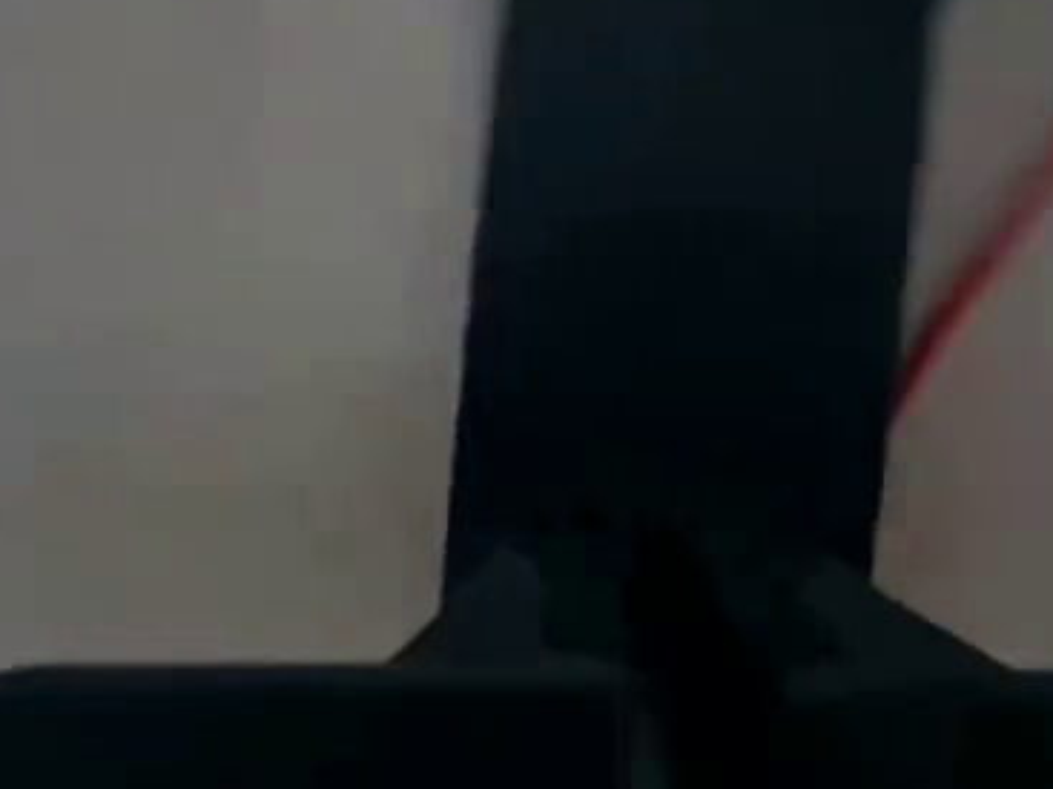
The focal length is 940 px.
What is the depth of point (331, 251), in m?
0.104
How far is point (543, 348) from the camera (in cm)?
10.2
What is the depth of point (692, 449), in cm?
10.4
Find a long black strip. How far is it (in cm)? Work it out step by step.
Location: (707, 101)
Opposite edges: (492, 169), (907, 210)
Size in pixels = sqrt((907 - 492)**2 + (210 - 169)**2) = 417 px
Physical size ~ 4.5 cm
Distance = focal length * physical size / size in pixels = 940 * 4.5 / 417 = 10.1 cm
